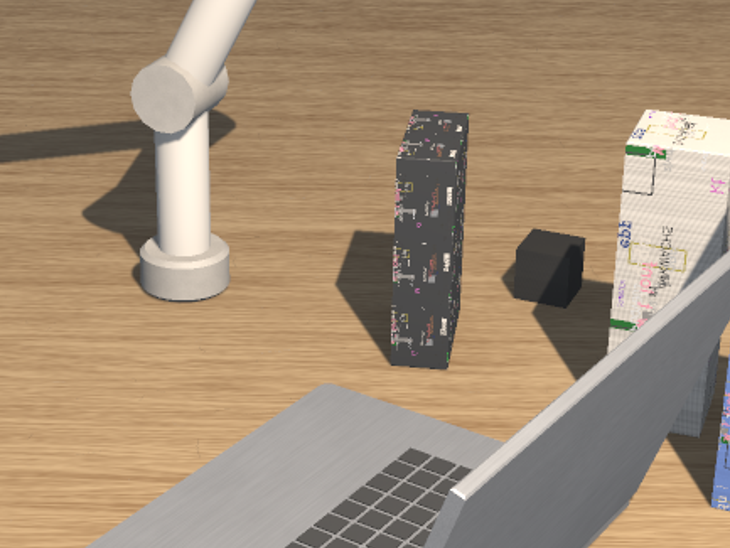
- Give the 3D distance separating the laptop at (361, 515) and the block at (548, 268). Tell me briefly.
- Roughly 0.35 m in a straight line.
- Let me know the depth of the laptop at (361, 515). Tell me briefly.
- Looks like 1.05 m.
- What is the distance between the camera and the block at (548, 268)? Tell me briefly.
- Close to 1.34 m.
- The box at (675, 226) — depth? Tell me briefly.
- The depth is 1.11 m.
